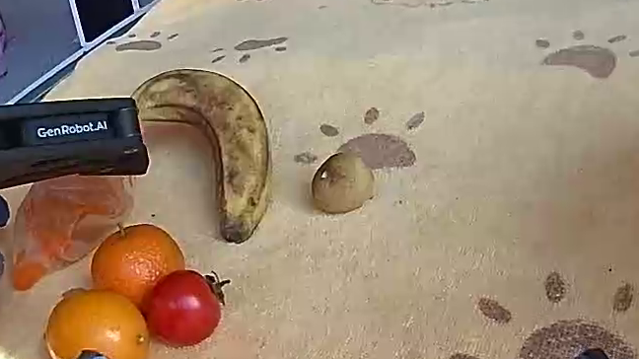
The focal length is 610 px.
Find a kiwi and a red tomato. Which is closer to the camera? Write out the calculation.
Kiwi: at (340, 185), depth ≈ 27.0 cm
Red tomato: at (181, 311), depth ≈ 22.4 cm
Depths: 22.4 < 27.0
Answer: red tomato
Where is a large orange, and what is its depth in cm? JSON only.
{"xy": [132, 256], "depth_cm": 24.0}
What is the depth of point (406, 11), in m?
0.45
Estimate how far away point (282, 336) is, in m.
0.23
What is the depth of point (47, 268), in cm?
28.2
